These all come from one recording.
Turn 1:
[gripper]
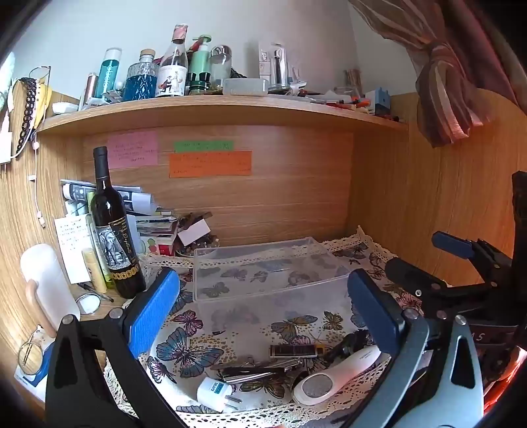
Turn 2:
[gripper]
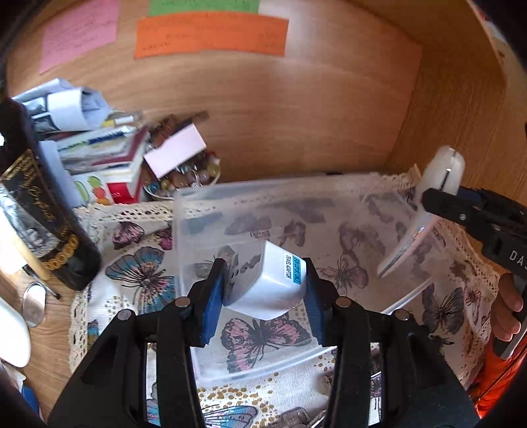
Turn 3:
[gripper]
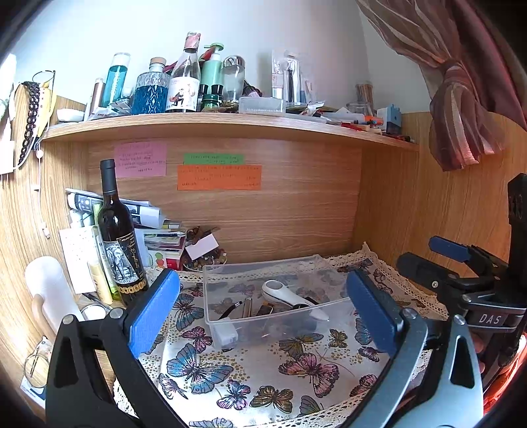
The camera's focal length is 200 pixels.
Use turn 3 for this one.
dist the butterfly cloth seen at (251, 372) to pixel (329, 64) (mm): 758
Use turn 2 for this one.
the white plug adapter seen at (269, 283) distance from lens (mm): 85
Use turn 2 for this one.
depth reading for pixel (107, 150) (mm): 139
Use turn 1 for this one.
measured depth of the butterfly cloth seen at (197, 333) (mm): 260
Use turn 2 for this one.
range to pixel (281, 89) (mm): 264
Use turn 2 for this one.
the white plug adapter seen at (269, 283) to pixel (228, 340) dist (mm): 106
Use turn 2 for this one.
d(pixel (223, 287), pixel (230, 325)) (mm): 82
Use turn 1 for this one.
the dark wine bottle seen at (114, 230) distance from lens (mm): 275
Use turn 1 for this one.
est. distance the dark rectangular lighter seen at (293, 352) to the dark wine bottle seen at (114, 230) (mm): 340
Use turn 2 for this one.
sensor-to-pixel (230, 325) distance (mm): 159
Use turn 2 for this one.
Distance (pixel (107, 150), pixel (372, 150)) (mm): 472
